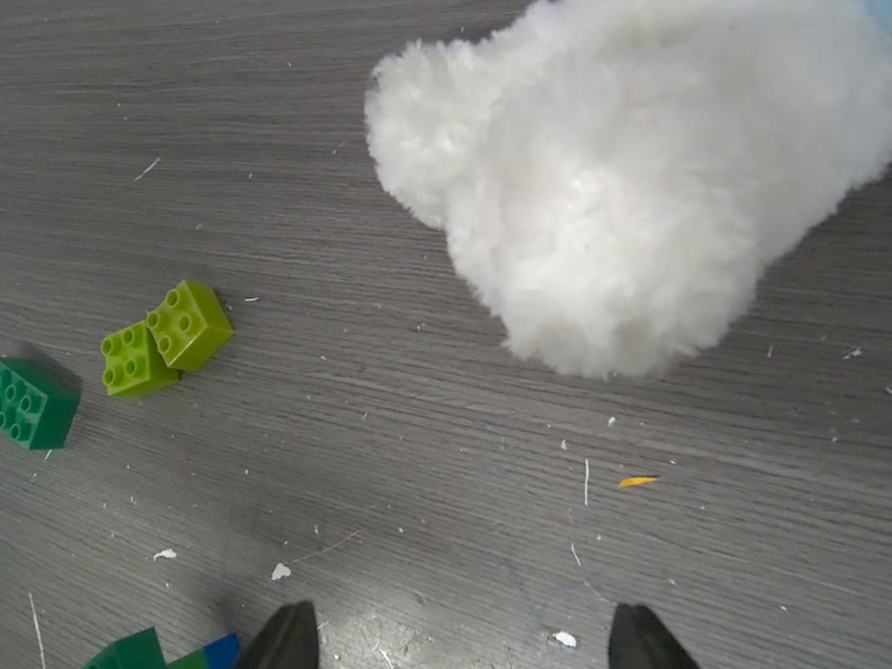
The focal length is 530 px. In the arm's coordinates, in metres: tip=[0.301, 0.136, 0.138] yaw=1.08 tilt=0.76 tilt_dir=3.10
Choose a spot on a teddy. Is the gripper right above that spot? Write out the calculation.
Teddy: pixel (625, 148)
Where the gripper would land: (598, 529)
Gap right in the picture ≈ 0.031 m
Gap up in the picture ≈ 0.074 m
Picture right, in the arm's axes = (cos(yaw), sin(yaw)) = (cos(1.08), sin(1.08)) = (0.471, 0.882)
Picture up, in the arm's axes = (-sin(yaw), cos(yaw)) = (-0.882, 0.471)
Move = gap right × picture right + gap up × picture up = 0.031 × (0.471, 0.882) + 0.074 × (-0.882, 0.471) = (-0.051, 0.062) m
Goal = tip + move = (0.301, 0.136) + (-0.051, 0.062) = (0.250, 0.198) m
Distance to move = √((-0.051)² + 0.062²) = 0.080 m
Lined up (within 0.02 m)? 0.080 ≥ 0.02, so no
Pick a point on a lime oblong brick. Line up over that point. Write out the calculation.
Lime oblong brick: pixel (191, 326)
Where the gripper would land: (598, 529)
Gap right in the picture ≈ -0.196 m
Gap up in the picture ≈ 0.082 m
Picture right, in the arm's axes = (cos(yaw), sin(yaw)) = (cos(1.08), sin(1.08)) = (0.471, 0.882)
Picture up, in the arm's axes = (-sin(yaw), cos(yaw)) = (-0.882, 0.471)
Move = gap right × picture right + gap up × picture up = -0.196 × (0.471, 0.882) + 0.082 × (-0.882, 0.471) = (-0.165, -0.134) m
Goal = tip + move = (0.301, 0.136) + (-0.165, -0.134) = (0.136, 0.002) m
Distance to move = √((-0.165)² + (-0.134)²) = 0.213 m
Lined up already (within 0.02 m)? 0.213 ≥ 0.02, so no
